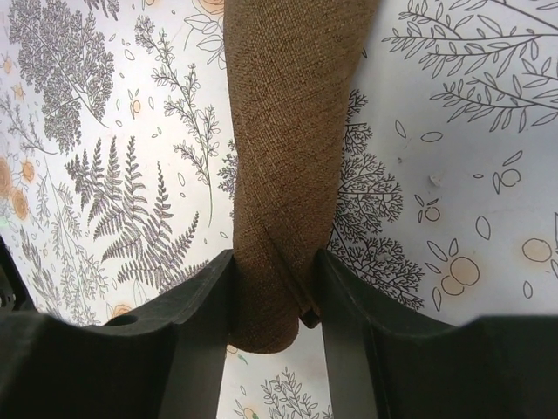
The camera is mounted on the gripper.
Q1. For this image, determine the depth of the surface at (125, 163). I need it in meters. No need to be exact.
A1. 0.23 meters

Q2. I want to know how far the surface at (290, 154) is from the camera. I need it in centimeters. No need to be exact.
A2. 13 centimeters

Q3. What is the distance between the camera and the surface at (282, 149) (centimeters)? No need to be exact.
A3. 13 centimeters

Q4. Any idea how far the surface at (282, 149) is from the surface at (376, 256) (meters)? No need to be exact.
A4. 0.06 meters

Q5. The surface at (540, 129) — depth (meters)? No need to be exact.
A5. 0.11 meters

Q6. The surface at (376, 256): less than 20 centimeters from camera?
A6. yes

